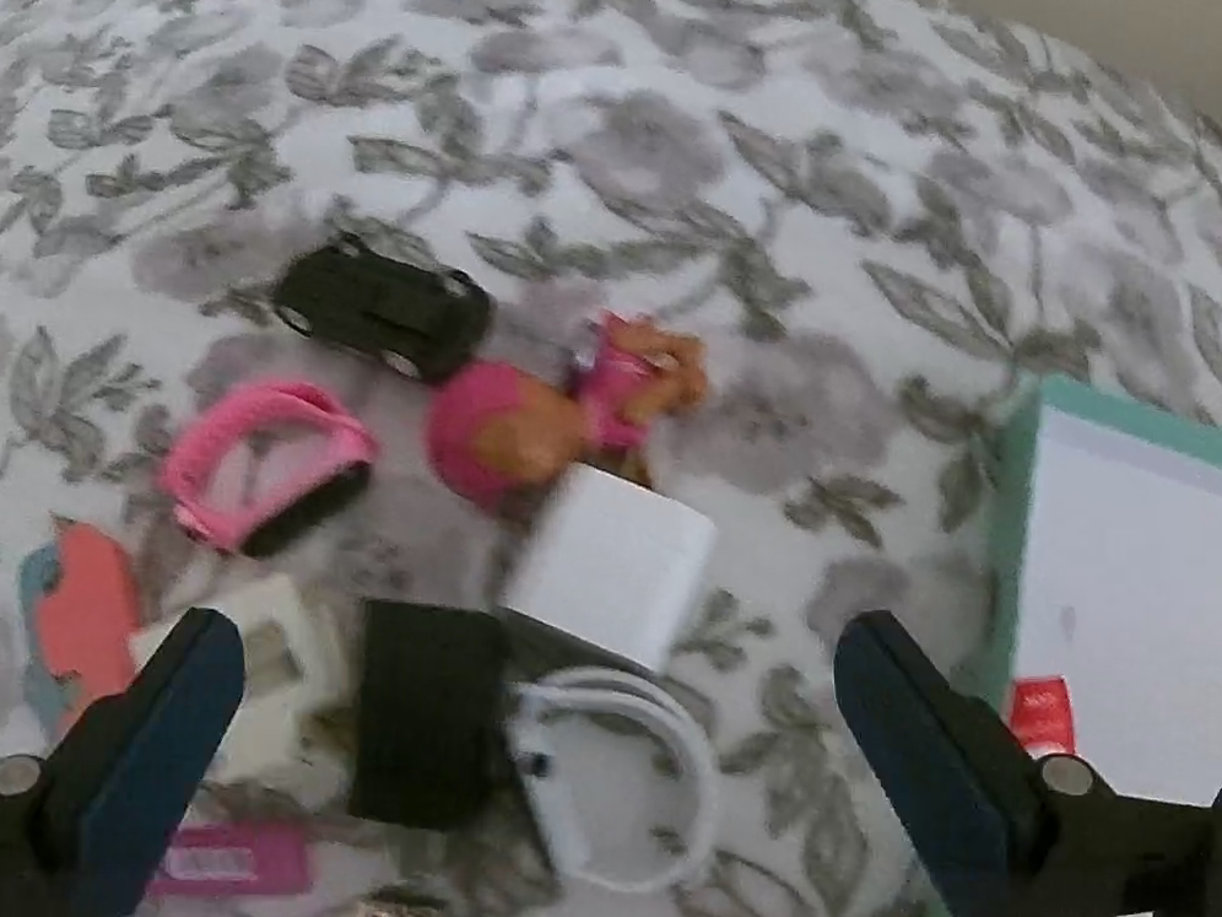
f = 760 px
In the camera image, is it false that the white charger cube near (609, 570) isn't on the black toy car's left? No
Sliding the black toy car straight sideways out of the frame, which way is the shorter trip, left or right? Left
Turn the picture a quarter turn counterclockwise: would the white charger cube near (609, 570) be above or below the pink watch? Above
